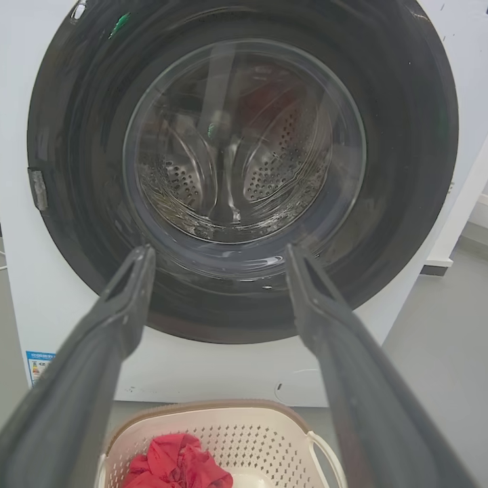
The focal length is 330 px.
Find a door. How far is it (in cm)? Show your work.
Location: (405, 136)
Opposite edges: (28, 172), (452, 172)
Span in the image = 452 - 28 = 424 px
Actual span ≈ 49.4 cm
Distance = focal length * actual span / span in the image = 330 * 49.4 / 424 = 38.4 cm
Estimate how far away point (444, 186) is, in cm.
40.1
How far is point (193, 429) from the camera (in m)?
0.515
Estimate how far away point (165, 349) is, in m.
0.556
